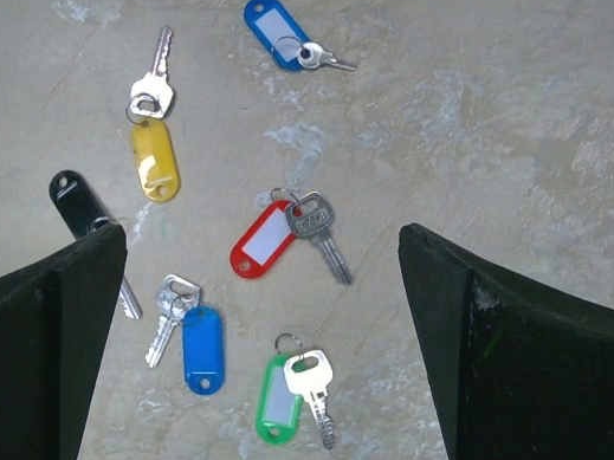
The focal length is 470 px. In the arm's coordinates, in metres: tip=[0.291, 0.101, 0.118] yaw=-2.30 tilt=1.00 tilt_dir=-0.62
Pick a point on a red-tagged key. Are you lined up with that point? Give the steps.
Red-tagged key: at (265, 240)
Spot straight below the gripper: (292, 232)
Error right in the picture ≈ -0.015 m
Error up in the picture ≈ -0.004 m
Picture right, in the arm's axes = (cos(yaw), sin(yaw)) = (cos(-2.30), sin(-2.30)) = (-0.666, -0.746)
Picture up, in the arm's axes = (-sin(yaw), cos(yaw)) = (0.746, -0.666)
Move = error right * picture right + error up * picture up = -0.015 * (-0.666, -0.746) + (-0.004) * (0.746, -0.666) = (0.007, 0.014) m
Goal = tip + move = (0.291, 0.101) + (0.007, 0.014) = (0.298, 0.115) m
Length of the move = sqrt(0.007^2 + 0.014^2) = 0.016 m
Lined up (within 0.02 m)? 0.016 < 0.02, so yes
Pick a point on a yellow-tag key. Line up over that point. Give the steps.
Yellow-tag key: at (150, 137)
Spot straight below the gripper: (292, 232)
Error right in the picture ≈ -0.081 m
Error up in the picture ≈ 0.053 m
Picture right, in the arm's axes = (cos(yaw), sin(yaw)) = (cos(-2.30), sin(-2.30)) = (-0.666, -0.746)
Picture up, in the arm's axes = (-sin(yaw), cos(yaw)) = (0.746, -0.666)
Move = error right * picture right + error up * picture up = -0.081 * (-0.666, -0.746) + 0.053 * (0.746, -0.666) = (0.093, 0.025) m
Goal = tip + move = (0.291, 0.101) + (0.093, 0.025) = (0.384, 0.126) m
Length of the move = sqrt(0.093^2 + 0.025^2) = 0.096 m
Lined up already (within 0.02 m)? 0.096 >= 0.02, so no
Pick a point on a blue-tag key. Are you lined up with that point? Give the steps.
Blue-tag key: at (202, 325)
Spot straight below the gripper: (292, 232)
Error right in the picture ≈ -0.050 m
Error up in the picture ≈ -0.051 m
Picture right, in the arm's axes = (cos(yaw), sin(yaw)) = (cos(-2.30), sin(-2.30)) = (-0.666, -0.746)
Picture up, in the arm's axes = (-sin(yaw), cos(yaw)) = (0.746, -0.666)
Move = error right * picture right + error up * picture up = -0.050 * (-0.666, -0.746) + (-0.051) * (0.746, -0.666) = (-0.005, 0.071) m
Goal = tip + move = (0.291, 0.101) + (-0.005, 0.071) = (0.286, 0.172) m
Length of the move = sqrt((-0.005)^2 + 0.071^2) = 0.071 m
Lined up (within 0.02 m)? 0.071 >= 0.02, so no
